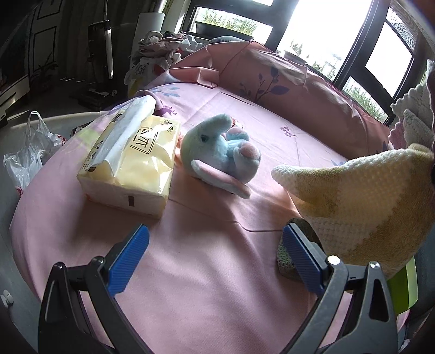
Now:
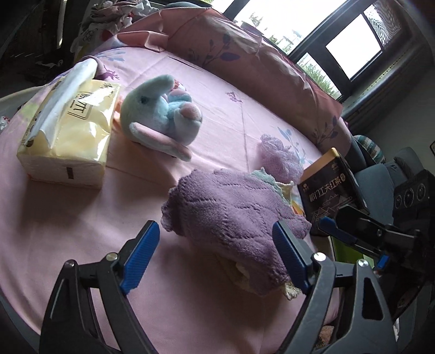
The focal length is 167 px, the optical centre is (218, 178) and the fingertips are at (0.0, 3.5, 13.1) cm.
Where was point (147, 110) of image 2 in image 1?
[208, 148]
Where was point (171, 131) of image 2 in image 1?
[231, 169]
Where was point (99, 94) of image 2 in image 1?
[160, 130]
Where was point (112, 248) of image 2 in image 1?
[165, 274]
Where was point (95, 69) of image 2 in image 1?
[154, 106]
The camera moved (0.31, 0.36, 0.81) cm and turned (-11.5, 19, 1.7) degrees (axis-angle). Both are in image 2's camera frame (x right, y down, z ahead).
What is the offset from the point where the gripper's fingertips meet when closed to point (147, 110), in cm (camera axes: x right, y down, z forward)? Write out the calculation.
Match in image 1: (208, 148)
Lens distortion: too large to triangulate
Depth by eye ≈ 15.6 cm
Right of the camera ≈ -7.5 cm
Down from the camera ≈ -7.2 cm
From the fingertips = (right, down, depth) - fingertips = (-7.5, -7.2, 15.6) - (0.0, 3.5, 13.1) = (-7.5, -10.7, 2.5) cm
Between the fingers? no
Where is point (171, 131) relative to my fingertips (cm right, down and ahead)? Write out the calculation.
Match in image 1: (231, 169)
Lens distortion: small
Corrected for the turn = (231, 169) rotated by (11.5, -19, -1.7) degrees = (173, 134)
Disparity in y = 134 - 131 = 3 px, too small to triangulate
Depth by eye ≈ 17.4 cm
Right of the camera ≈ -5.1 cm
Down from the camera ≈ -5.2 cm
From the fingertips = (right, down, depth) - fingertips = (-5.1, -5.2, 17.4) - (0.0, 3.5, 13.1) = (-5.1, -8.7, 4.3) cm
Between the fingers? no
